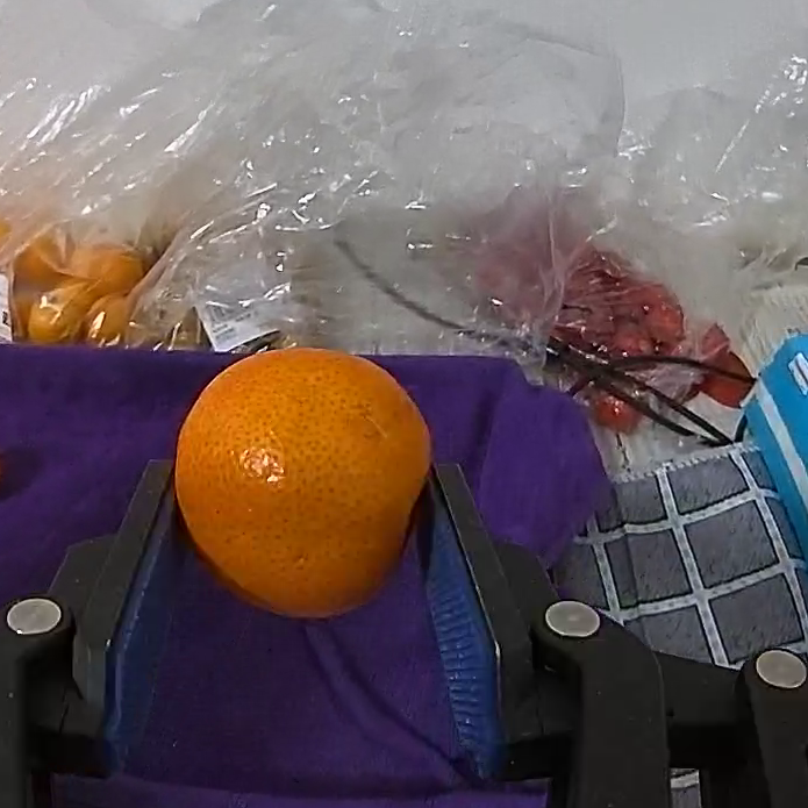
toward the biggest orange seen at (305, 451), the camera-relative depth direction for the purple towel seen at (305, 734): closer
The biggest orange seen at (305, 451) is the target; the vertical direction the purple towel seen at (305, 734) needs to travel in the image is up.
